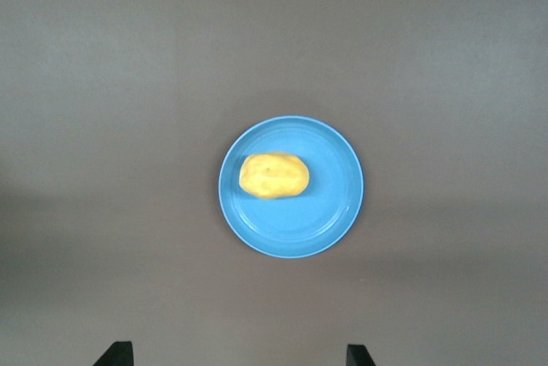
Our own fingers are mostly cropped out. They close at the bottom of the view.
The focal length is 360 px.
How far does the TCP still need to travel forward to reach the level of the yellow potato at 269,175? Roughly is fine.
31 centimeters.
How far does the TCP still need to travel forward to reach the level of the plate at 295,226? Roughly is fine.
37 centimeters.
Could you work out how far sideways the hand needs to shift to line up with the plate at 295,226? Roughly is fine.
Right by 6 centimeters.
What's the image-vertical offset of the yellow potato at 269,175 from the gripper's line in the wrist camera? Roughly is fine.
Up by 8 centimeters.
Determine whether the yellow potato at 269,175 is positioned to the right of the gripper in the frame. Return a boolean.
True
